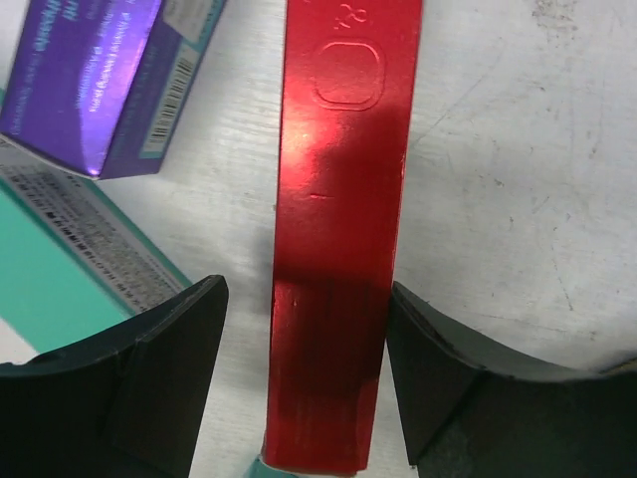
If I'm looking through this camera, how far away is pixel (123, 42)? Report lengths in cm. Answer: 11.9 cm.
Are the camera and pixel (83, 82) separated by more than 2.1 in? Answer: Yep.
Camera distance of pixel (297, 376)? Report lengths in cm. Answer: 13.1 cm.
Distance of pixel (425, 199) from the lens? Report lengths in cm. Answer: 16.6 cm.
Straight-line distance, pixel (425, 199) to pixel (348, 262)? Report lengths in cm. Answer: 6.3 cm.
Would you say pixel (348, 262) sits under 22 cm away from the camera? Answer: Yep.
